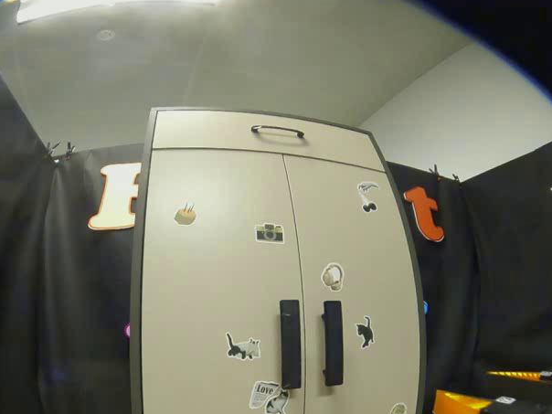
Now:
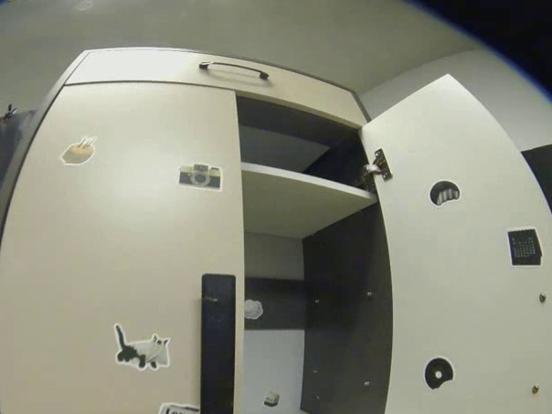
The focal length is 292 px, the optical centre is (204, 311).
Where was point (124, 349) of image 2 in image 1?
[232, 348]
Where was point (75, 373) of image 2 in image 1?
[200, 365]
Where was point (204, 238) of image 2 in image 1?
[277, 275]
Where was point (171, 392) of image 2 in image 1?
[261, 374]
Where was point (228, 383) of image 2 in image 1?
[298, 365]
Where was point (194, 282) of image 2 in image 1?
[274, 305]
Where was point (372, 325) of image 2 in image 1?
hidden
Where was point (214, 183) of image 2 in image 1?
[279, 237]
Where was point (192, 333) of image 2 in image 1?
[273, 336]
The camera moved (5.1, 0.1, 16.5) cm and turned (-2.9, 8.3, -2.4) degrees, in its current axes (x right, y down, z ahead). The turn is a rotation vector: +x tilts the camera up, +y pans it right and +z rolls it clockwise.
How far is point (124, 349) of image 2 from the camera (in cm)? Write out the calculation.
Match in image 1: (232, 348)
Lens distortion: too large to triangulate
Depth ≈ 25.9 cm
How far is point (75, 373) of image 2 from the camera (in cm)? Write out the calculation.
Match in image 1: (200, 365)
Lens distortion: too large to triangulate
Depth ≈ 24.8 cm
